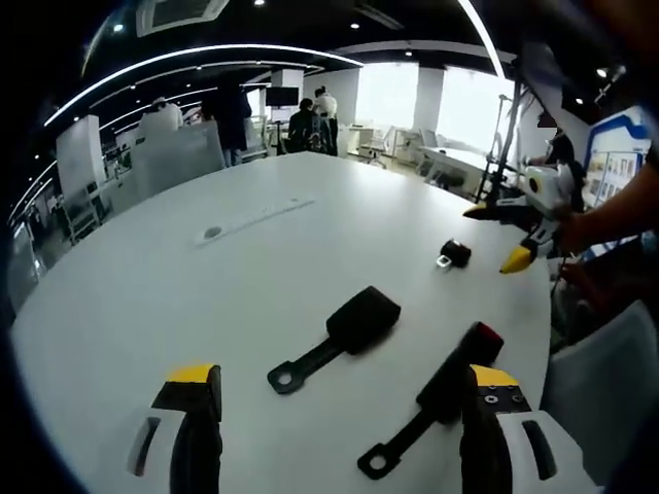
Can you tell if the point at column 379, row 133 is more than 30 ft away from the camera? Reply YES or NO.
NO
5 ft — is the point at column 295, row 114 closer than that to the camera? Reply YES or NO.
NO
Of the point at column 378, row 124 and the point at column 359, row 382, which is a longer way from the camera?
the point at column 378, row 124
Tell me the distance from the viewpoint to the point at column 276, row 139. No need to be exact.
about 10 ft
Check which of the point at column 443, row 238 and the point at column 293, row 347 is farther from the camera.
the point at column 443, row 238
